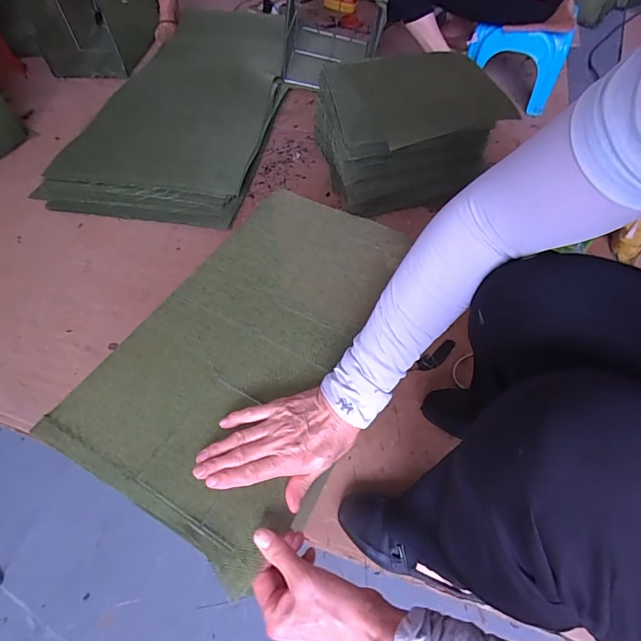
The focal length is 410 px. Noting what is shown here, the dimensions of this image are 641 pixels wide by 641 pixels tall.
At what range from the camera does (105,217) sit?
1003 mm

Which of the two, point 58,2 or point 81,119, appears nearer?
point 81,119

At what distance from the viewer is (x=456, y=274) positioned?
1.162 feet

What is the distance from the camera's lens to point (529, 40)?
1158 millimetres

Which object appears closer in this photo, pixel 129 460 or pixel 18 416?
pixel 129 460

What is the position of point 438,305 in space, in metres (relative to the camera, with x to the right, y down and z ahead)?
(0.105, -0.013, 0.369)

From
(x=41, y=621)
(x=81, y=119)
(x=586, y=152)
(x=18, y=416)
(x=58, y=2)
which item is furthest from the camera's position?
(x=58, y=2)

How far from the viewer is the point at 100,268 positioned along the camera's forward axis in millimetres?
931

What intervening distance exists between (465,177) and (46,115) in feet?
4.009

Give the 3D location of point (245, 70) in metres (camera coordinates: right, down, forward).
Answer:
(-0.233, -0.777, 1.291)

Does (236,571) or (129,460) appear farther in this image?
(129,460)

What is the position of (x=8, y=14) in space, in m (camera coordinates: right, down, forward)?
(-0.967, -0.948, 1.287)

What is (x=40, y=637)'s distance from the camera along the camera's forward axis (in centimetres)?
55.2

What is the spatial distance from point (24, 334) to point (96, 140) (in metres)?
0.579

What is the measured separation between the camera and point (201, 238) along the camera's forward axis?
96.8cm

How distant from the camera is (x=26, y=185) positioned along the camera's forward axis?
3.544 feet

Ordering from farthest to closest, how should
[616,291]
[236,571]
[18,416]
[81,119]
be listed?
1. [81,119]
2. [18,416]
3. [236,571]
4. [616,291]

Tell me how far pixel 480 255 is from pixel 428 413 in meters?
0.443

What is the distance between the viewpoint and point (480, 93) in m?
0.964

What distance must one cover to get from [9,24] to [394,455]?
1.744 m

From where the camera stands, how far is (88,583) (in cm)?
58.6

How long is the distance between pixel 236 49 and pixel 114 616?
4.821ft

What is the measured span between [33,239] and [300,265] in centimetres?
76.7
